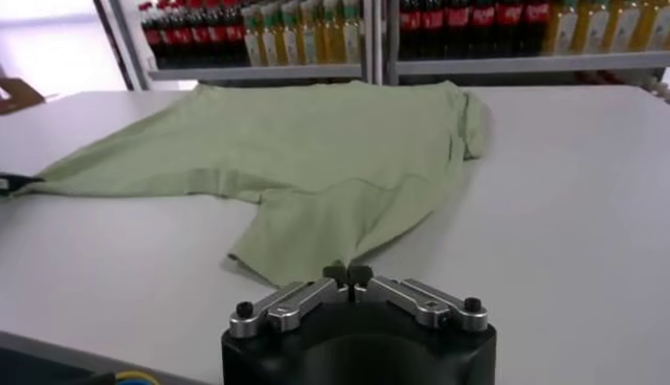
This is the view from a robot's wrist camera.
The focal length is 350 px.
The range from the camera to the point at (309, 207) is 0.319 meters.
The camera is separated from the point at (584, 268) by 0.257 meters.
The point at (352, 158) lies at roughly 0.430 meters from the camera.
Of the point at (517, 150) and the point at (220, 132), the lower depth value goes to the point at (517, 150).
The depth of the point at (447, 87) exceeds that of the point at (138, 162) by 0.153 meters.
